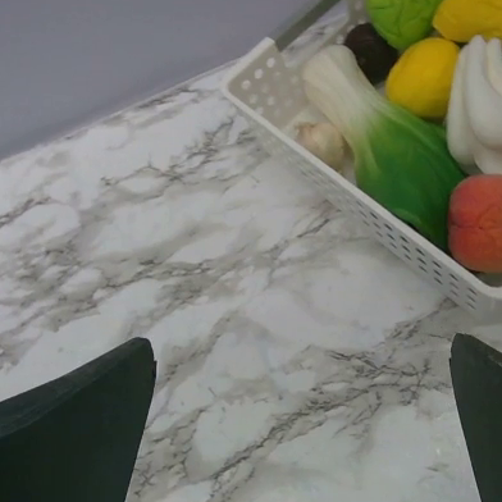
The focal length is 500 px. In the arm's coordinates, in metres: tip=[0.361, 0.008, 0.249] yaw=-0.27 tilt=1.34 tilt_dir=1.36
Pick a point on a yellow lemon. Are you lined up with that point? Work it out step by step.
Yellow lemon: at (418, 82)
Where the gripper would land, going straight down: (392, 453)
Offset right in the picture ≈ 0.049 m
Offset up in the picture ≈ 0.265 m
Picture right, in the arm's axes = (cos(yaw), sin(yaw)) = (cos(-0.27), sin(-0.27)) = (0.964, -0.267)
Picture up, in the arm's axes = (-sin(yaw), cos(yaw)) = (0.267, 0.964)
Move = offset right × picture right + offset up × picture up = 0.049 × (0.964, -0.267) + 0.265 × (0.267, 0.964) = (0.118, 0.242) m
Target = tip + move = (0.361, 0.008) + (0.118, 0.242) = (0.479, 0.250) m
Length of the move = √(0.118² + 0.242²) = 0.269 m
Lined up (within 0.02 m)? 0.269 ≥ 0.02, so no
